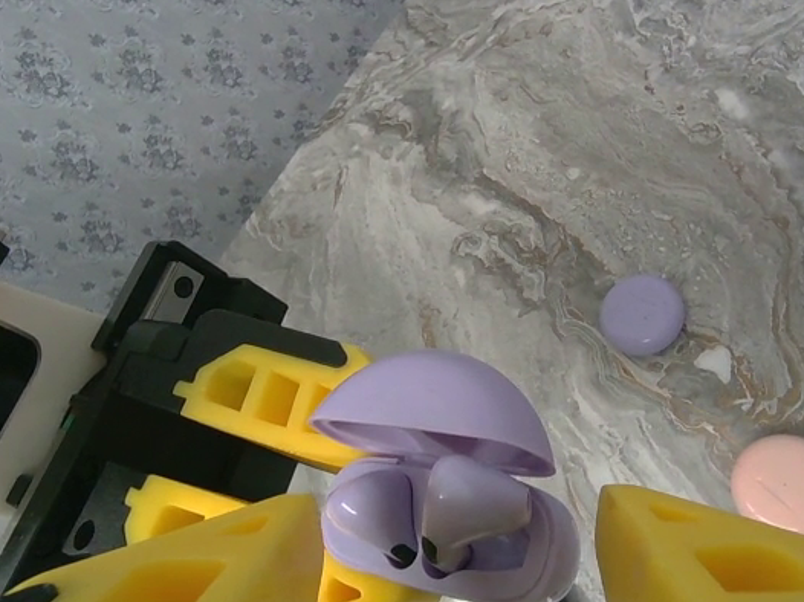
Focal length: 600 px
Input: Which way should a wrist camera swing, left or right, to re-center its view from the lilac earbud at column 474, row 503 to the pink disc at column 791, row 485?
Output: right
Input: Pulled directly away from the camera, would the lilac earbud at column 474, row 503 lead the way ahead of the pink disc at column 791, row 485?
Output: no
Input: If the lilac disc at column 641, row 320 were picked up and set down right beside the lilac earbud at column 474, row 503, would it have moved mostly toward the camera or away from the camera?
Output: toward the camera
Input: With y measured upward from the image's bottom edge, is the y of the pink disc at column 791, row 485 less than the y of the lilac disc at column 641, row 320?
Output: yes
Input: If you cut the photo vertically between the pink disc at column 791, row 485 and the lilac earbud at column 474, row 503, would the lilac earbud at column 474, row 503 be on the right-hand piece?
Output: no
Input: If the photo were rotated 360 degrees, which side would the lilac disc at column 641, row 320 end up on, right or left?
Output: right
